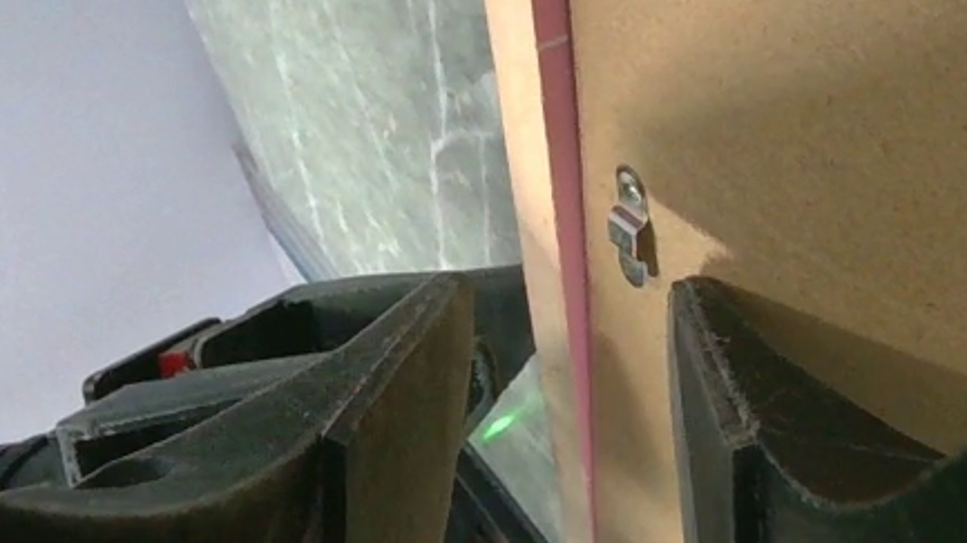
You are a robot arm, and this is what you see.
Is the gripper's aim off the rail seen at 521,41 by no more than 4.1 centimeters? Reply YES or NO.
YES
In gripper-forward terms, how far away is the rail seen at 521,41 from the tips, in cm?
Approx. 3.1 centimeters
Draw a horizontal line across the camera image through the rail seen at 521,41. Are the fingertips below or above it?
Below
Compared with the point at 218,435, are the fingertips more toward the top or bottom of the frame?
Top
